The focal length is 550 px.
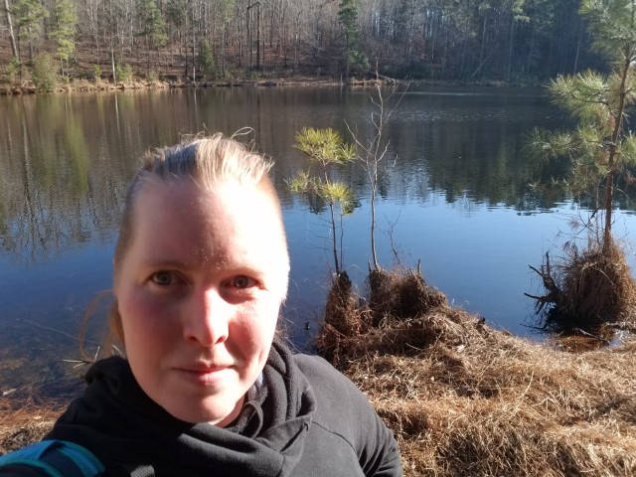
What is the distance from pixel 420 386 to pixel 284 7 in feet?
229

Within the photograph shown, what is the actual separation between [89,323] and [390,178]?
10719mm

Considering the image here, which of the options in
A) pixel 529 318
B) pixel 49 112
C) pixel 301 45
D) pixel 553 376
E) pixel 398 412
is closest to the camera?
pixel 398 412

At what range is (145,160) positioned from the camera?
3.55ft

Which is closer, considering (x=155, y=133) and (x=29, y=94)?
(x=155, y=133)

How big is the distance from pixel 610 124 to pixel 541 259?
3.37m

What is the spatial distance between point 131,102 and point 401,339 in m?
31.0

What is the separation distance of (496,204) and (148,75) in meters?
39.0

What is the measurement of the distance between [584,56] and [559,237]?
6017 cm

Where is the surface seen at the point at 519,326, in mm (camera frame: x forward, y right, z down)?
(7922, 2898, 1267)

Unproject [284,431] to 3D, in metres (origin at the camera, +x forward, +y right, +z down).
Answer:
(1.08, -0.07, 0.38)

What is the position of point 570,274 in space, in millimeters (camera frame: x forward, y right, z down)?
(8078, 3715, 533)

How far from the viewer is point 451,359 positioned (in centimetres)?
534

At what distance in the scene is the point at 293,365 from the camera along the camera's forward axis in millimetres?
1241

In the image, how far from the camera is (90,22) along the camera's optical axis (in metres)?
58.2

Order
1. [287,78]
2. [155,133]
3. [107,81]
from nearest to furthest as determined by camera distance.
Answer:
[155,133] < [107,81] < [287,78]

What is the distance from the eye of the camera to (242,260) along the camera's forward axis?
964 mm

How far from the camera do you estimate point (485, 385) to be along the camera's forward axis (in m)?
4.72

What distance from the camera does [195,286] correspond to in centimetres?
93

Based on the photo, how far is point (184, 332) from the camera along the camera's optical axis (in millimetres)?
910

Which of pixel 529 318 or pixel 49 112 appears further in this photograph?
pixel 49 112

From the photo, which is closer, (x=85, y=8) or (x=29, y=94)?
(x=29, y=94)

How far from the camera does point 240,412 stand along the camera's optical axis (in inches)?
42.2
